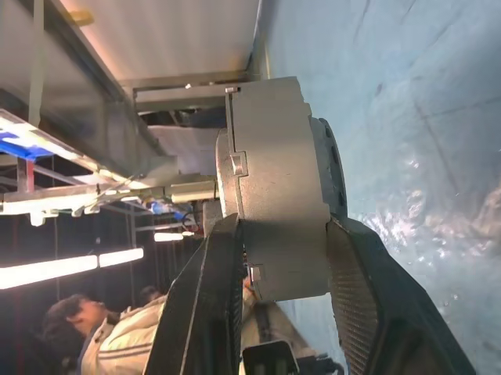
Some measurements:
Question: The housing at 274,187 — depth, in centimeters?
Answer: 9.2 centimeters.

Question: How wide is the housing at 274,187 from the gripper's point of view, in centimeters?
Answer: 4.2 centimeters.

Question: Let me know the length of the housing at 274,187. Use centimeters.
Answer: 7.5 centimeters.

